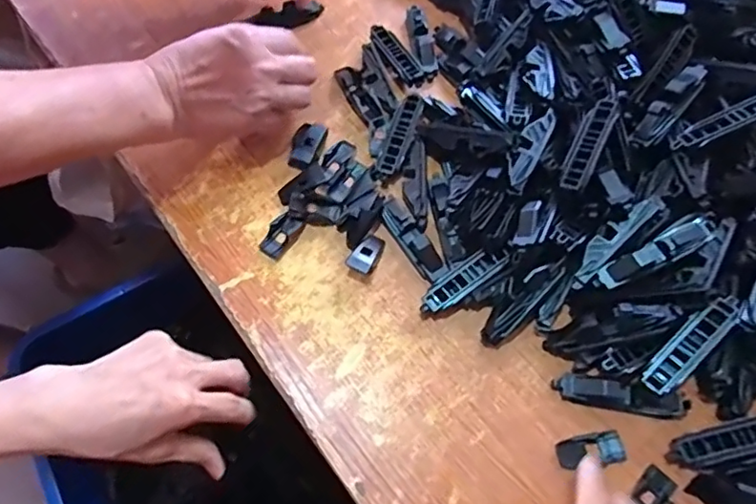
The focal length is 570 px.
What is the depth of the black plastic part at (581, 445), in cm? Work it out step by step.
Opposite edges: (555, 455), (624, 446)
Physical size ≈ 4.4 cm
Apparent size = √((624 - 555)² + (455 - 446)²) = 70 px
Depth = focal length × physical size / apparent size = 570 × 4.4 / 70 = 35.8 cm
